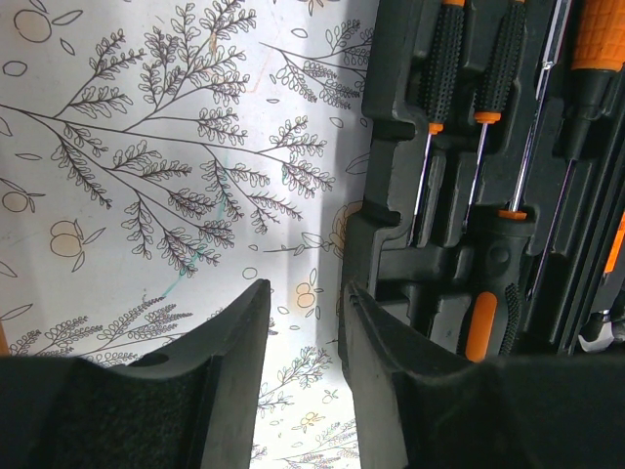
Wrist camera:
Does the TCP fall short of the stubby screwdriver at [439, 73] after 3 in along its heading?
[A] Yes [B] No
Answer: [B]
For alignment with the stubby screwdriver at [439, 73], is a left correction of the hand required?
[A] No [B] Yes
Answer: [A]
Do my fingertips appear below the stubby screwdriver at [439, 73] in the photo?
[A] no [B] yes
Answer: [B]
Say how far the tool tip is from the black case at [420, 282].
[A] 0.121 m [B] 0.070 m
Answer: [B]
